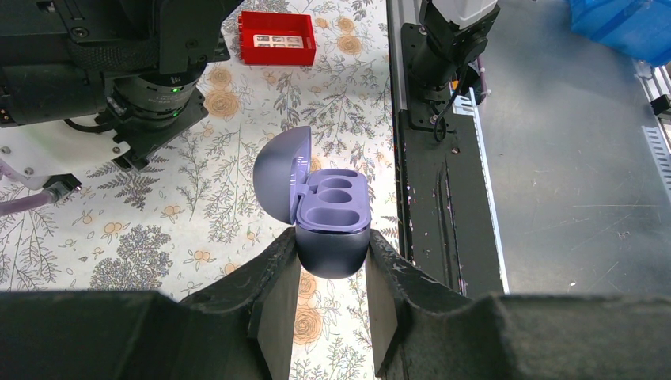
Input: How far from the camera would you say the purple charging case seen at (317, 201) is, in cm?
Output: ~12.7 centimetres
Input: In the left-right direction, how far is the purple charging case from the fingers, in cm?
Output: left 0.5 centimetres
